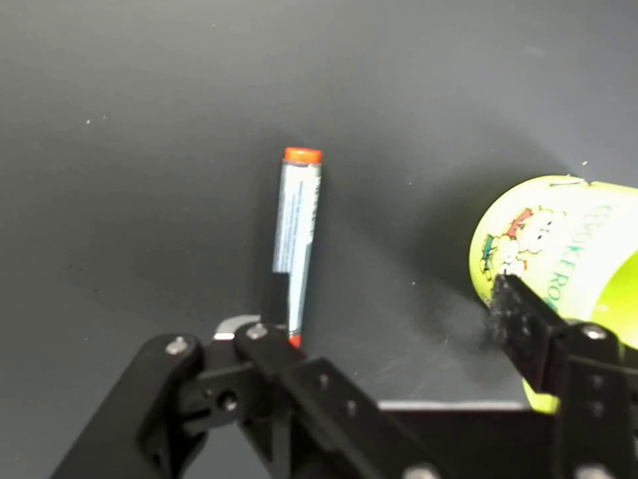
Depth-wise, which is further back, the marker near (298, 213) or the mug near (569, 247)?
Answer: marker
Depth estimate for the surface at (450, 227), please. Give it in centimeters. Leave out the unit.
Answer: 26.0
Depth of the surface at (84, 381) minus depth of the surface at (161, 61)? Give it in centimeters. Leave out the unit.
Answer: 3.9
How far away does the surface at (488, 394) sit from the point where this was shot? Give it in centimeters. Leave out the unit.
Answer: 29.1
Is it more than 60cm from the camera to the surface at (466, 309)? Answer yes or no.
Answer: no
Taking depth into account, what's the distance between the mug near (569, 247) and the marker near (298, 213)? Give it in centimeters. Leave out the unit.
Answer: 11.7
